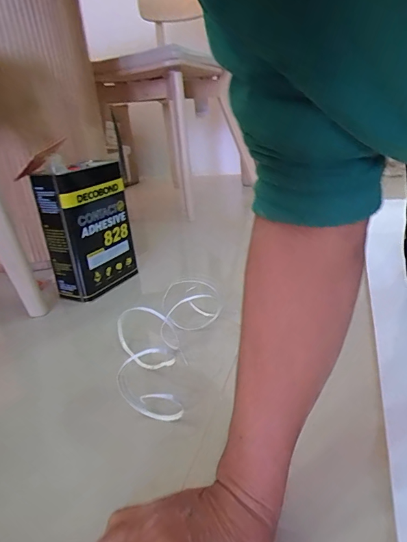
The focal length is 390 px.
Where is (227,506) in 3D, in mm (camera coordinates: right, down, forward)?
(18, 170, 285)

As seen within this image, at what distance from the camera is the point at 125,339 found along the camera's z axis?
597 millimetres

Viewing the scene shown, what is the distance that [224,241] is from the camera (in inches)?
76.65

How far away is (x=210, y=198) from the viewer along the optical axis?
1.820 meters

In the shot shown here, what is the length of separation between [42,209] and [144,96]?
25.63 inches

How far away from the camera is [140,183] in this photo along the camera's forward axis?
1.882 meters

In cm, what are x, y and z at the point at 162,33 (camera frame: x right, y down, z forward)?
(-14.9, -85.4, 141.9)

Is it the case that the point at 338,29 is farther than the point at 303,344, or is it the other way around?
the point at 303,344

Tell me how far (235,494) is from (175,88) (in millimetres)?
1061

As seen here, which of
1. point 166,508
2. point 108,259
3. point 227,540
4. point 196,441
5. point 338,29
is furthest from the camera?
point 108,259

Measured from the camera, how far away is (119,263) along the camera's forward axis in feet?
2.612

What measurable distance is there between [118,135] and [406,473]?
64.52 inches

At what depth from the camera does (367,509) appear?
13.07 inches

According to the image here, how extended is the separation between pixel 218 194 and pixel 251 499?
5.466 ft

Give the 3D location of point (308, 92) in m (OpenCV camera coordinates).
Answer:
(0.051, -0.086, 0.190)

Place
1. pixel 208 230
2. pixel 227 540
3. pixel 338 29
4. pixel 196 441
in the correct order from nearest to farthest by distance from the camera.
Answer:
pixel 338 29 < pixel 227 540 < pixel 196 441 < pixel 208 230

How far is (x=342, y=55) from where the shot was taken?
177mm

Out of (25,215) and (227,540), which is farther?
(25,215)

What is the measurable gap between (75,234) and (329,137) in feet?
1.792

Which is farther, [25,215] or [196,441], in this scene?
[25,215]

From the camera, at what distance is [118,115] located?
164.6 cm

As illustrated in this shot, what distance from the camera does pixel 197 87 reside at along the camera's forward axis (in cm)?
139.6

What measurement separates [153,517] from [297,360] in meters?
0.154
